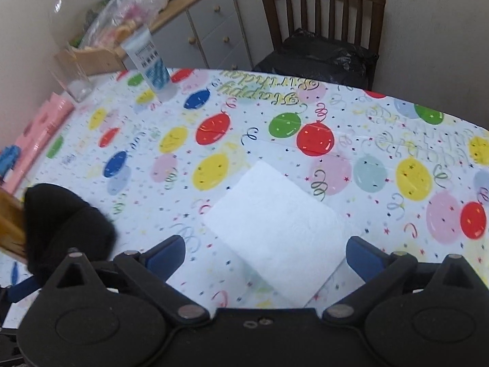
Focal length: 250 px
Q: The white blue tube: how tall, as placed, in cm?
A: Around 11.4 cm.
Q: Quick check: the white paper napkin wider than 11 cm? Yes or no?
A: No.
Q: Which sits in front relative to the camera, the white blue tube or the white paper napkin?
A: The white paper napkin.
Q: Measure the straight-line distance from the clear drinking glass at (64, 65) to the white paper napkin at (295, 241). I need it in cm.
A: Around 63.2 cm.
